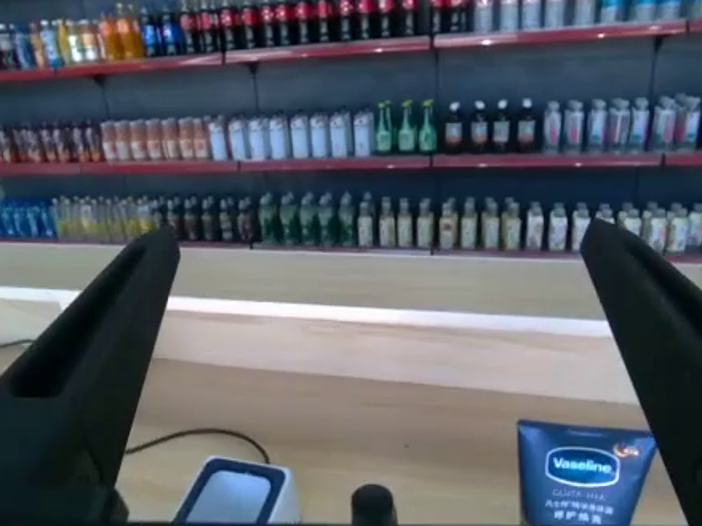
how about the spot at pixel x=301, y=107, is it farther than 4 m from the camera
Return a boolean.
False
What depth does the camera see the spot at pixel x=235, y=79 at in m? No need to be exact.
About 2.2 m
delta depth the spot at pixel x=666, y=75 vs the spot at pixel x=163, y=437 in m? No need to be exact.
About 1.2 m
